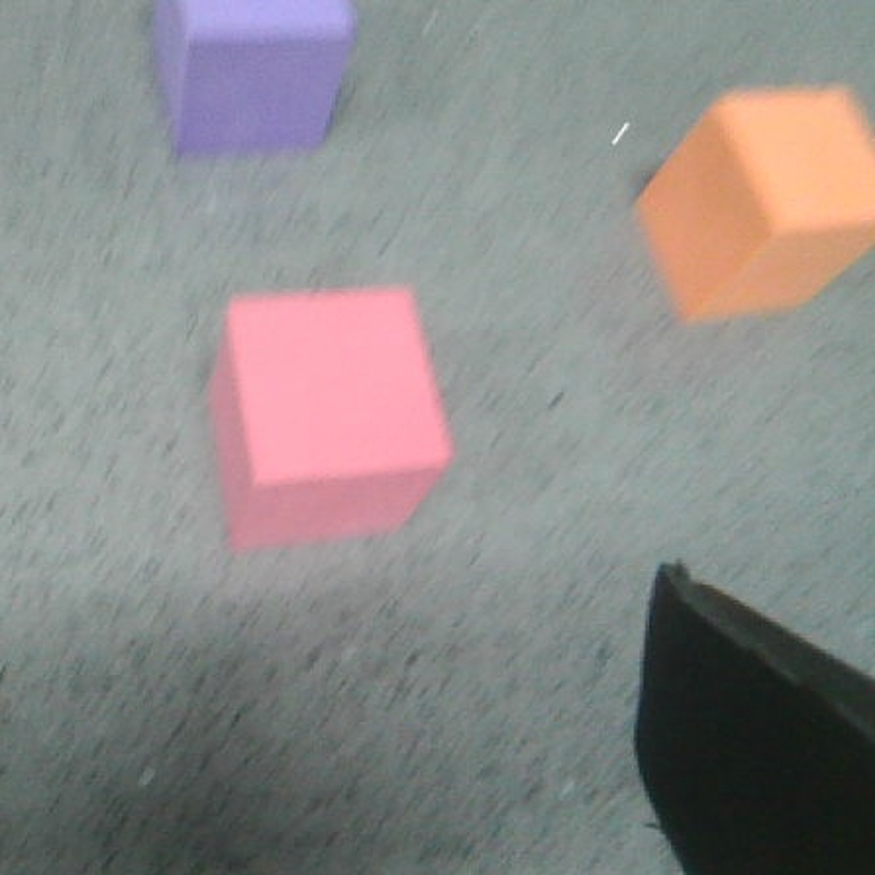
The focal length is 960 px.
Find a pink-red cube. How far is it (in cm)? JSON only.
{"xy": [334, 442], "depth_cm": 27.7}
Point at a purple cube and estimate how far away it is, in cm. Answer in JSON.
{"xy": [252, 69], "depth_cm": 35.0}
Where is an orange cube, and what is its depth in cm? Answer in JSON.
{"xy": [783, 187], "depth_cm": 34.6}
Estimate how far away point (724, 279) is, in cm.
37.1
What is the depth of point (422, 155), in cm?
40.8
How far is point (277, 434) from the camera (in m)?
0.274
